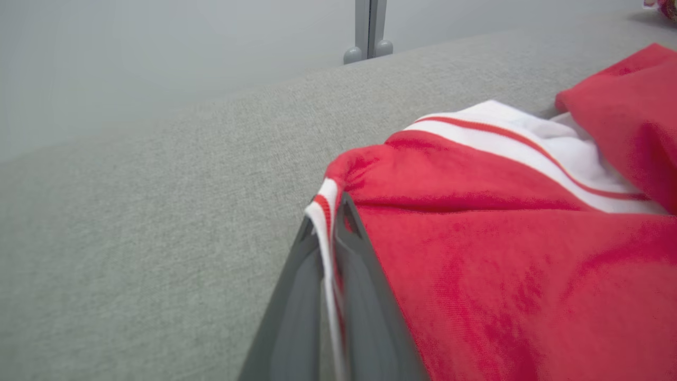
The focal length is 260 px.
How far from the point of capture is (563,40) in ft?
0.81

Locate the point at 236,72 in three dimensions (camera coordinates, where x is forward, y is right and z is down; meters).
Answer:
(0.477, -0.186, -0.205)

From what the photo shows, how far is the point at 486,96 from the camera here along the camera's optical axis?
188mm

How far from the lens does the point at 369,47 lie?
20.88 inches

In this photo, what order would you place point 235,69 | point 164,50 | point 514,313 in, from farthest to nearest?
point 235,69
point 164,50
point 514,313

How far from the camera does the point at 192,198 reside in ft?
0.50

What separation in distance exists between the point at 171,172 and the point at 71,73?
421mm

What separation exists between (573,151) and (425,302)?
122 millimetres

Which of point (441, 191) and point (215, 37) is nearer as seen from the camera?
point (441, 191)

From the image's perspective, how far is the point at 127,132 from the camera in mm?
214

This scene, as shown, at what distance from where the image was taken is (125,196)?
0.519ft

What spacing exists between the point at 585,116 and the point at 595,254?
97 millimetres

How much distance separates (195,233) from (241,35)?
415 millimetres

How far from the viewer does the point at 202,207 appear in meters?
0.15

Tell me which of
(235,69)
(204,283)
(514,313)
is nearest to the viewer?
(514,313)

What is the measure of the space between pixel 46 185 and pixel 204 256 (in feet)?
0.51

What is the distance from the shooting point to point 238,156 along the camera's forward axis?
0.17m

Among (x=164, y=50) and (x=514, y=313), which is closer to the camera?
(x=514, y=313)

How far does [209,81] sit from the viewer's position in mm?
474

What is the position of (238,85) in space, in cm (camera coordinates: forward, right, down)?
(49.6, -18.8, -18.7)

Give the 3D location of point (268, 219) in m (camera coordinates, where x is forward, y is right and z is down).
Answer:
(0.136, -0.036, 0.019)

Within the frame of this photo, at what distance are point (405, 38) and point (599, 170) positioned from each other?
49.8 centimetres
